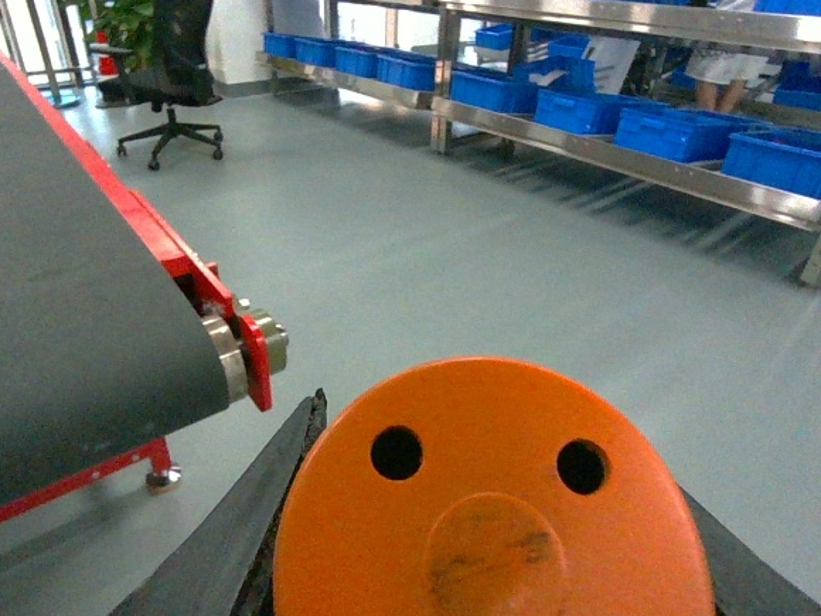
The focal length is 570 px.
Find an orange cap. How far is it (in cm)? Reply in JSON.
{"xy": [489, 502], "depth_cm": 6.3}
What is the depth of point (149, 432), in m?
0.470
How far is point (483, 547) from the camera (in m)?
0.061
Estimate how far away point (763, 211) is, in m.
2.098
